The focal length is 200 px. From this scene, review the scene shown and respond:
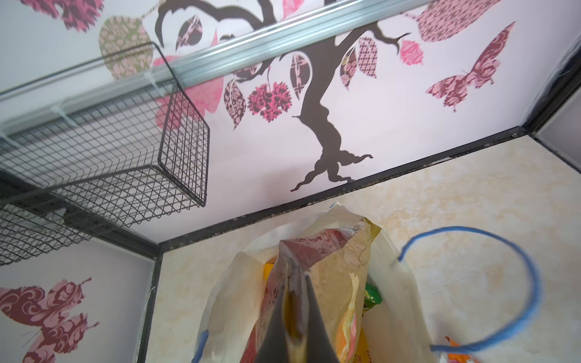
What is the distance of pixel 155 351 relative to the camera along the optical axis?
18.11 inches

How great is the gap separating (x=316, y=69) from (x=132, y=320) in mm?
715

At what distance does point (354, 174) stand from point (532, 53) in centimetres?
46.8

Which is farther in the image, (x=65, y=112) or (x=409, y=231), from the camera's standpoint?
(x=409, y=231)

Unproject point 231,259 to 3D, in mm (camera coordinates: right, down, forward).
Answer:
(-167, 218, 545)

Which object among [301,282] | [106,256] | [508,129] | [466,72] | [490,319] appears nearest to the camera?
[301,282]

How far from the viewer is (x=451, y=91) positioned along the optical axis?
0.49 meters

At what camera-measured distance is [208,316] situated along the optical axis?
242mm

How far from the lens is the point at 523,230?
45.0 centimetres

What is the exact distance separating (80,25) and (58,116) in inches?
4.82

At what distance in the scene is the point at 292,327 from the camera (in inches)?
2.63

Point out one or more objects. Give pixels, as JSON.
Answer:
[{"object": "large gold-brown snack packet", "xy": [330, 267]}, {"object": "black wire basket", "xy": [126, 150]}]

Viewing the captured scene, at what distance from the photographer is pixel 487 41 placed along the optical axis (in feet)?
1.35

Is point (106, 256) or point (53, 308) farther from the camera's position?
point (106, 256)

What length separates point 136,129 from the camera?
0.35 meters

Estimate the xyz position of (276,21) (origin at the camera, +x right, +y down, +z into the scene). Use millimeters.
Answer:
(-27, -205, 296)

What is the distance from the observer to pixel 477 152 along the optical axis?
57.7 centimetres

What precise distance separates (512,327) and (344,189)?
0.41 meters
